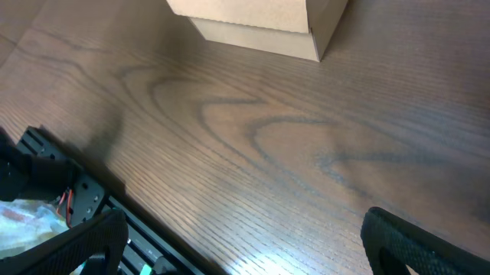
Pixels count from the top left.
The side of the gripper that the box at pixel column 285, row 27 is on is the right.
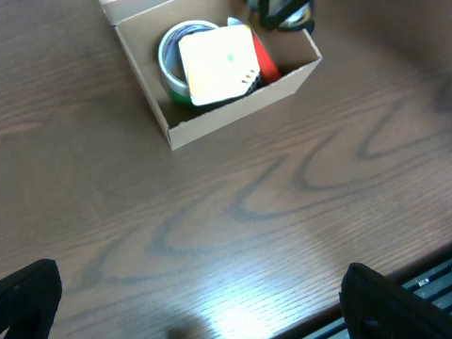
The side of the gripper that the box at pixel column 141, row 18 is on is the left.
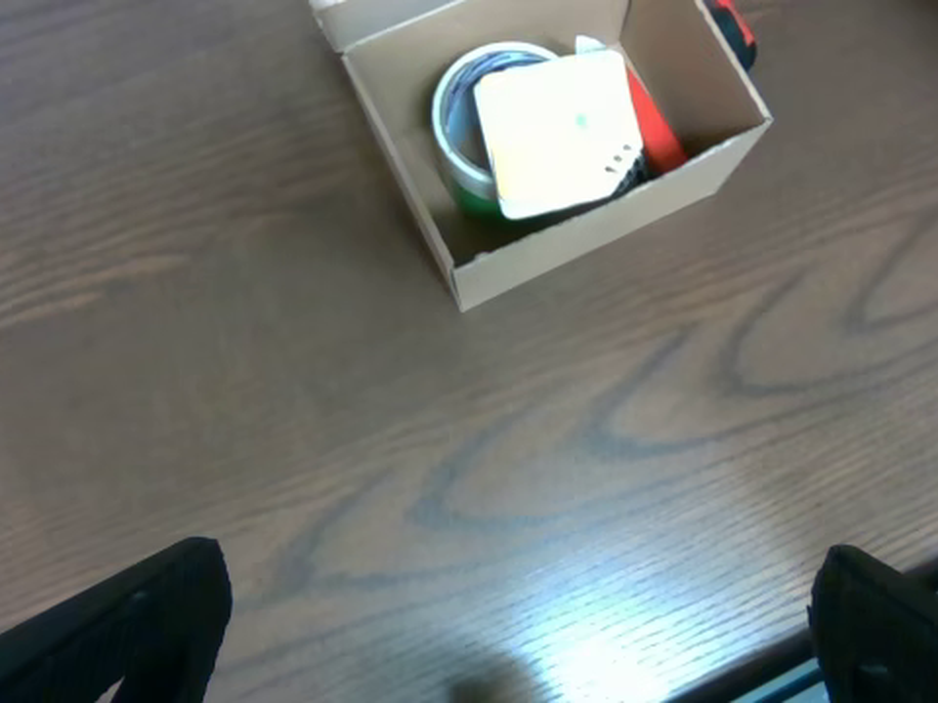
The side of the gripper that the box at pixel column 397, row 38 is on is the left.
